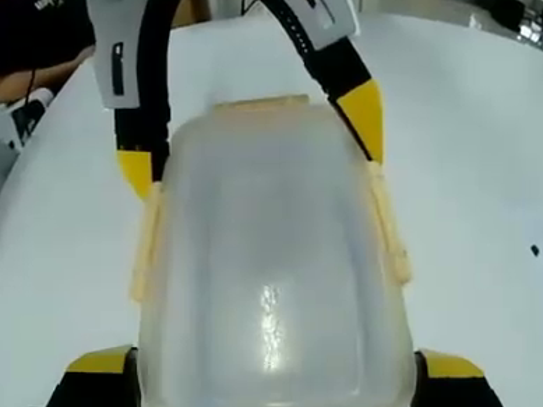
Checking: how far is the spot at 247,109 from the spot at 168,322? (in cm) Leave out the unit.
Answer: 13.3
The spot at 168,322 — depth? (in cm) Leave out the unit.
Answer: 10.7
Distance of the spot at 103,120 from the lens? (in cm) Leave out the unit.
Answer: 31.4
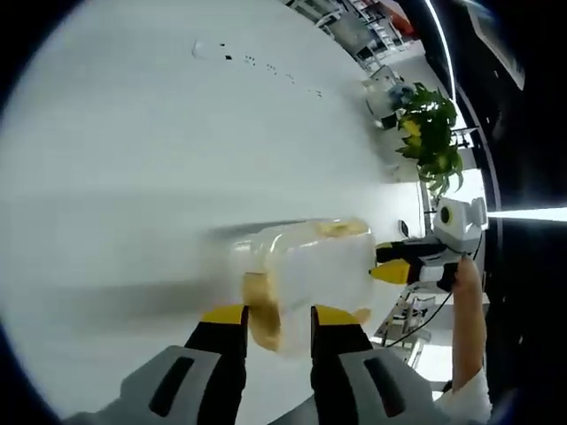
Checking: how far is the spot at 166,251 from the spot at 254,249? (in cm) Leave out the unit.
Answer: 8.4
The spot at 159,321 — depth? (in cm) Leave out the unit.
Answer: 12.0
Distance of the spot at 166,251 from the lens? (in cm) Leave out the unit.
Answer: 13.6
